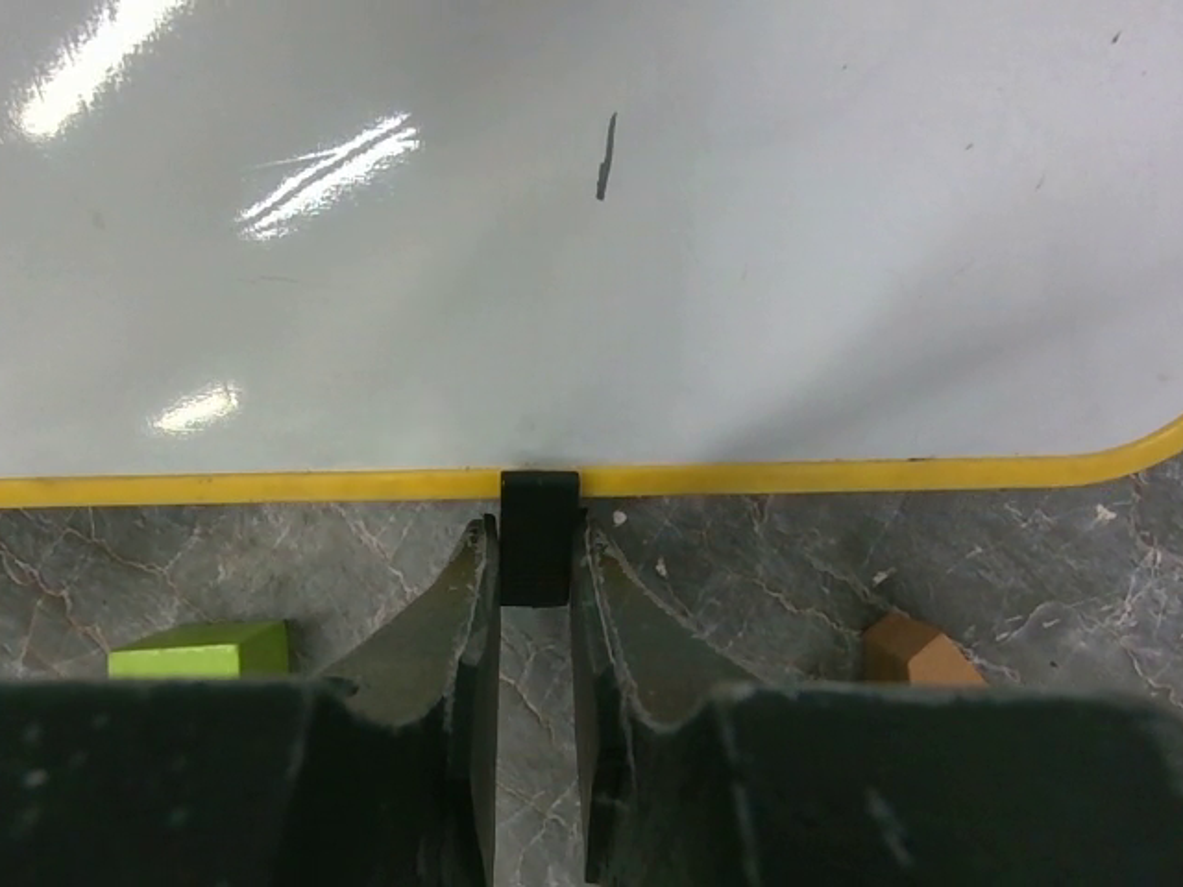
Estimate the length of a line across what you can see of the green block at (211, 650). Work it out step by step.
Physical size ≈ 3.2 cm
Edges: (109, 654), (286, 648)
Size in the image = √((286 - 109)² + (654 - 648)²) = 177 px
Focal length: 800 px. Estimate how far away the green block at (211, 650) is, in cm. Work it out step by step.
Depth = focal length × physical size / size in the image = 800 × 3.2 / 177 = 14.5 cm
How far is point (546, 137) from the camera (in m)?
0.145
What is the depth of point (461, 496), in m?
0.164
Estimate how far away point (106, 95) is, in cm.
15.5
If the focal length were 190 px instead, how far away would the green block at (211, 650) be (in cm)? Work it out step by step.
Depth = focal length × physical size / size in the image = 190 × 3.2 / 177 = 3.4 cm
